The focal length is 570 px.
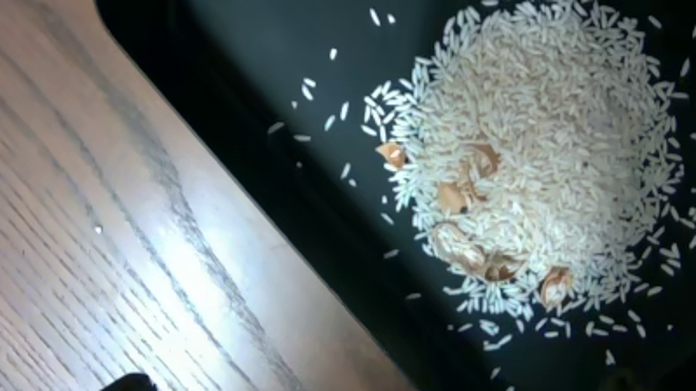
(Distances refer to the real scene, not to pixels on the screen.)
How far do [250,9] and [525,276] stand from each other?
0.15 m

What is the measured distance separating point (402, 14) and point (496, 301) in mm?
120

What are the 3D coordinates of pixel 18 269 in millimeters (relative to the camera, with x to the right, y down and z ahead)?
(-138, 31, 243)

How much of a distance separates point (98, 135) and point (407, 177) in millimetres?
124

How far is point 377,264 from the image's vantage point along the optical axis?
23.1 centimetres

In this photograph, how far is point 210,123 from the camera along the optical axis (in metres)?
0.21

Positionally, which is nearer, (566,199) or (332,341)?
(566,199)

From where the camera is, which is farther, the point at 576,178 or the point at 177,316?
the point at 177,316

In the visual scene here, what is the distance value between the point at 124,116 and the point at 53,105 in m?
0.03

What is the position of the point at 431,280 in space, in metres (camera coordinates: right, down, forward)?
(0.035, 0.035, 0.232)

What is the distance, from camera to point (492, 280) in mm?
229

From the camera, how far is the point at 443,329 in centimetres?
23.5

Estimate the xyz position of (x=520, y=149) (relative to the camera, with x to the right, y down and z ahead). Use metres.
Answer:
(0.067, -0.018, 0.217)

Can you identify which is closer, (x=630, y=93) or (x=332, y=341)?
(x=630, y=93)

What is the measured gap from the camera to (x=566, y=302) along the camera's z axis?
0.23 metres

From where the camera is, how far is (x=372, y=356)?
24.4 cm

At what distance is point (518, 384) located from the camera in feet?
0.79

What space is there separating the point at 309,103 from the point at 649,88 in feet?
0.43

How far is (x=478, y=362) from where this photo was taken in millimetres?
238

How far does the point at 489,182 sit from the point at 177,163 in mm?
124

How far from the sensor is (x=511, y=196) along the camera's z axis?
22.1 centimetres
